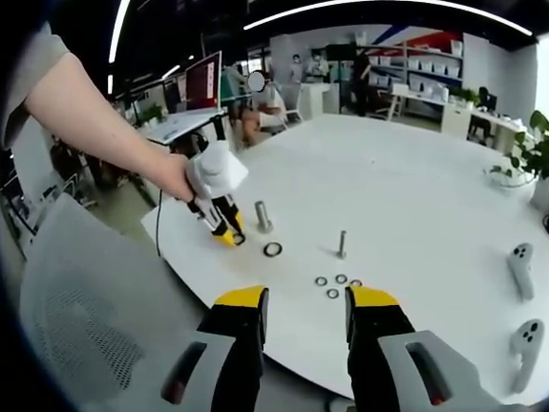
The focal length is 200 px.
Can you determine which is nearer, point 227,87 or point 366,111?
point 227,87

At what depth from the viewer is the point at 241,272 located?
0.335 metres

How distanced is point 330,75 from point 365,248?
4550 millimetres

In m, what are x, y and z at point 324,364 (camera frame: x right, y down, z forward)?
(0.055, 0.200, 0.190)

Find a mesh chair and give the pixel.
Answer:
(82,322)

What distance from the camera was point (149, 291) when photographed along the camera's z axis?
32.0 centimetres

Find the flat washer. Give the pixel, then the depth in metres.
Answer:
[266, 249], 0.367 metres

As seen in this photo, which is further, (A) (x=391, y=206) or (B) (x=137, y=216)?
(B) (x=137, y=216)

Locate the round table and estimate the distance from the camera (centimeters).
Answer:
(416, 188), 43.2 centimeters

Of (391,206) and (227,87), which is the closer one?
(391,206)

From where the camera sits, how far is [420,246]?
0.298 m

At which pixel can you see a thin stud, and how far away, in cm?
(342,245), 30.7 cm

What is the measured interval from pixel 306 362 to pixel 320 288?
120mm

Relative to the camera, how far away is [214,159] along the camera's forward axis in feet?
0.811

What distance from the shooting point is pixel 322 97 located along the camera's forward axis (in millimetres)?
3551

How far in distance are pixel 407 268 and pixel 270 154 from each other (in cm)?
59.0

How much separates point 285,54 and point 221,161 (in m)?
5.908

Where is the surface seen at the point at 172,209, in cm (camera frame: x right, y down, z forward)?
(-29.9, 1.3, 53.7)

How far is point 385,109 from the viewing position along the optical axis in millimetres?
3894

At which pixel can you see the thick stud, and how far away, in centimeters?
(262, 215), 38.3 centimeters

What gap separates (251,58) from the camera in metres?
4.559

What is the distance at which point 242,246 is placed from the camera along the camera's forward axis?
385 millimetres
